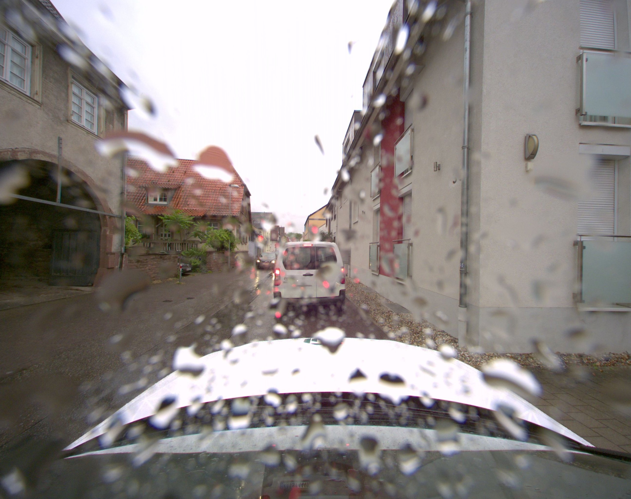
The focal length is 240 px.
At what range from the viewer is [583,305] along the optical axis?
370 centimetres

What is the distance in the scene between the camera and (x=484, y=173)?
146 inches

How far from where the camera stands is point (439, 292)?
186 inches

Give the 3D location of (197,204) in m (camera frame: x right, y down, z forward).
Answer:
(-10.03, -3.58, 19.40)

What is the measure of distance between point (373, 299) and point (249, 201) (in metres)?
22.0

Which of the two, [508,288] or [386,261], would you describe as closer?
[508,288]

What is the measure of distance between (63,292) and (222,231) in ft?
34.7

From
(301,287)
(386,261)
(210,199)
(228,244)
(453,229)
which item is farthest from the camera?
(210,199)

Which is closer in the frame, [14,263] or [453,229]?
[453,229]

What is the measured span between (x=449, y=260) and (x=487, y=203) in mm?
1160

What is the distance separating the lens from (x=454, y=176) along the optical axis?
14.0 ft

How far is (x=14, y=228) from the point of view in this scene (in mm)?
8102

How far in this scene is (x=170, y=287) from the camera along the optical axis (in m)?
9.23

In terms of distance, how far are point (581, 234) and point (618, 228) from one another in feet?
2.98

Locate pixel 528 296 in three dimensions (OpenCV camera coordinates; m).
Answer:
(3.29, 0.75, 3.73)

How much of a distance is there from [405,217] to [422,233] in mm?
1390

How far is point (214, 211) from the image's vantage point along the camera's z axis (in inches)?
749

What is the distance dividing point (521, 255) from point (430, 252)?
1558 millimetres

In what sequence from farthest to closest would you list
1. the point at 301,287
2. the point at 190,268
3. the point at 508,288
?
1. the point at 190,268
2. the point at 301,287
3. the point at 508,288

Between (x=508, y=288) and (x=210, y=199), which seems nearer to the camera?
(x=508, y=288)

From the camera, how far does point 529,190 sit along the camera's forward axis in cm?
377

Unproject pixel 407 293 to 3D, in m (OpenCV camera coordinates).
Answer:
(2.29, 1.17, 6.16)

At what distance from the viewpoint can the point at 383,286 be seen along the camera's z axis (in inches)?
318
